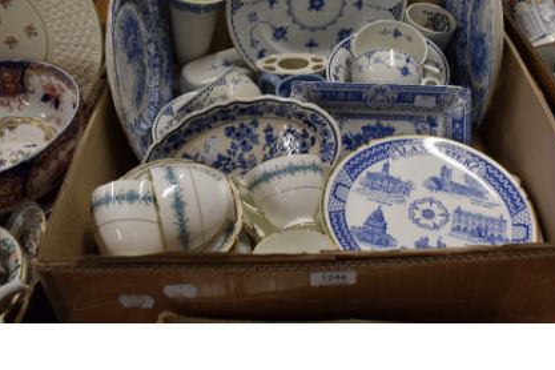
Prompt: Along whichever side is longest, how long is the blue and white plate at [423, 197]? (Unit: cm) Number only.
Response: 22.9

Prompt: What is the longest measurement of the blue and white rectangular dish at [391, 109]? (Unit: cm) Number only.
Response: 21.6

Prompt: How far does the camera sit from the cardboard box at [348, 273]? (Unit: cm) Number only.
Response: 83.4

